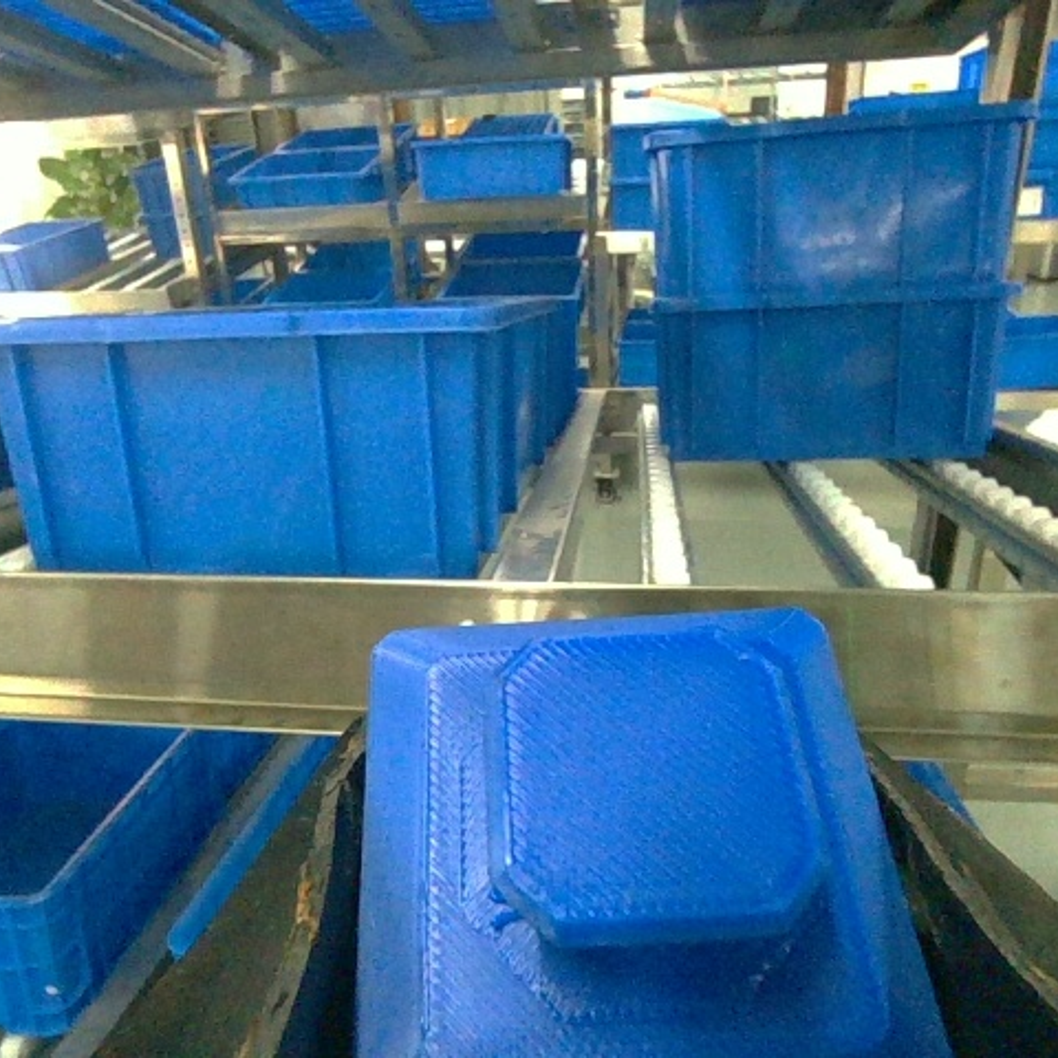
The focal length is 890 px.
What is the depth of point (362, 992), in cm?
6.7
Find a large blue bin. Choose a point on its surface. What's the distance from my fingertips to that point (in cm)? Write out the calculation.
Where the fingertips would meet: pixel (591, 751), depth ≈ 10.0 cm
Large blue bin: pixel (913, 208), depth ≈ 83.3 cm
Ahead = object depth - fingertip depth = 83.3 - 10.0 = 73.3 cm
Right of the fingertips ≈ 36.6 cm
Down from the fingertips ≈ -34.5 cm
Distance = √(ahead² + right² + down²) = √(73.3² + 36.6² + (-34.5)²) = 88.9 cm
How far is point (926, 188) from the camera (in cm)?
82.5
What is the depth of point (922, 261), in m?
0.84
